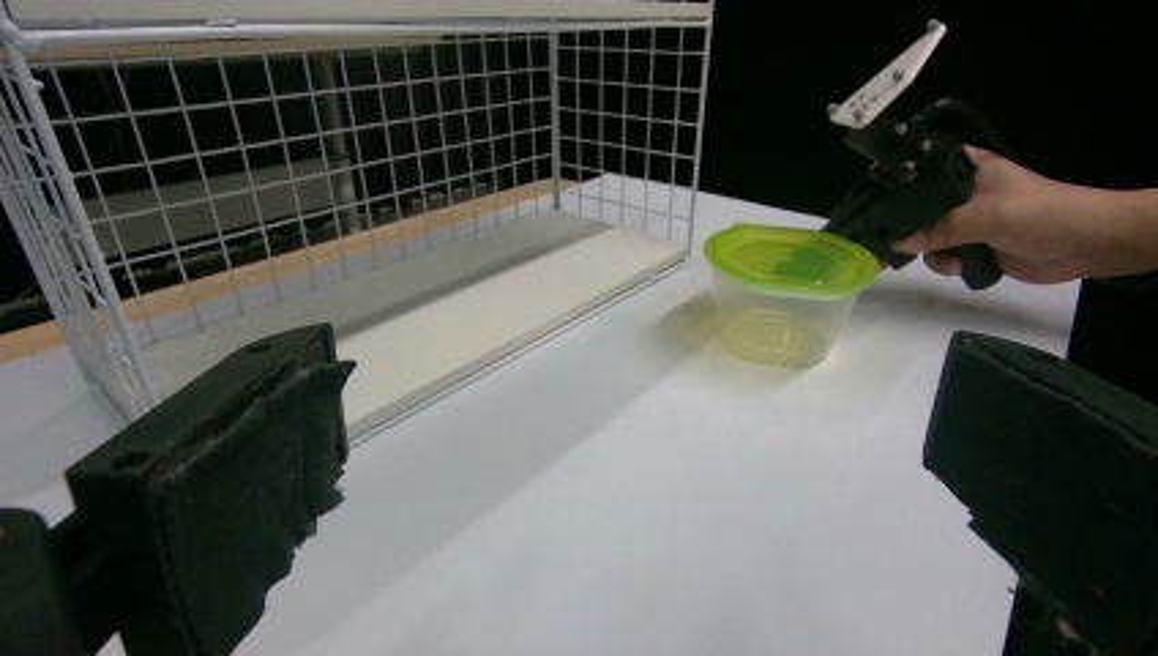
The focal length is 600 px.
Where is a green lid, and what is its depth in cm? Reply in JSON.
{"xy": [785, 261], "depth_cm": 40.2}
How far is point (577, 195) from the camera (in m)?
0.634
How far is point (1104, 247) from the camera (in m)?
0.361
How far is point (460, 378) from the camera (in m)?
0.343
